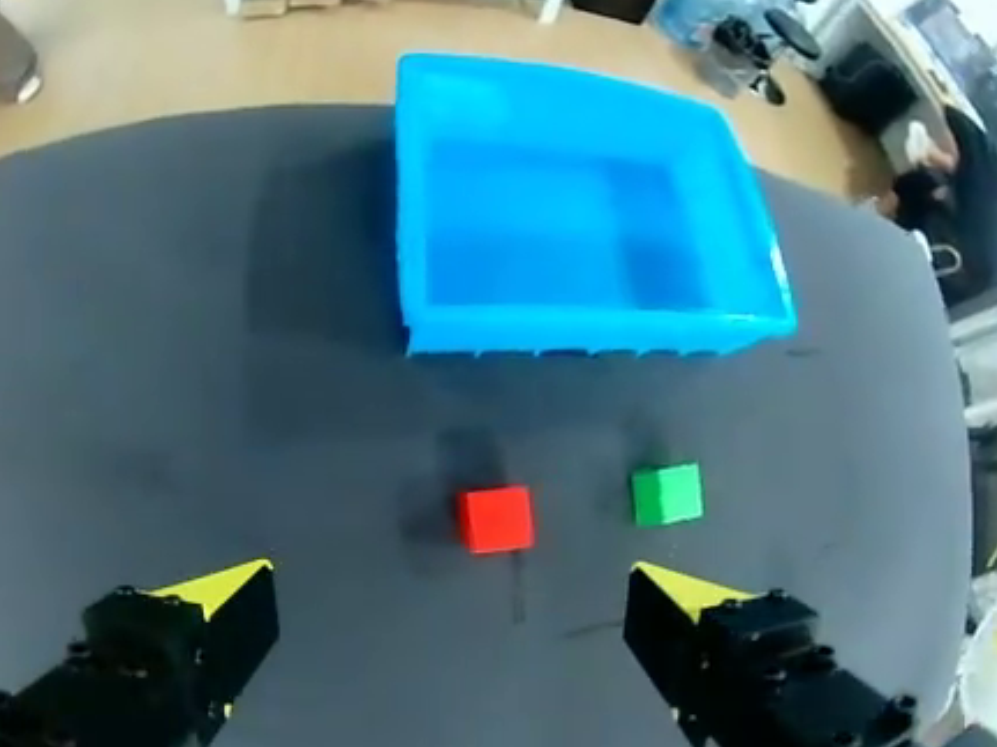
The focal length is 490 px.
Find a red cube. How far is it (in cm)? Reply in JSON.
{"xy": [498, 521], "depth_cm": 22.2}
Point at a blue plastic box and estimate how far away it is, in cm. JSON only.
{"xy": [584, 209], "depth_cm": 29.8}
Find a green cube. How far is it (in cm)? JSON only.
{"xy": [667, 491], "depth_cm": 24.0}
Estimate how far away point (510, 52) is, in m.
1.261
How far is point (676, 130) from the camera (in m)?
0.278
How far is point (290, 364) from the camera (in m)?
0.252
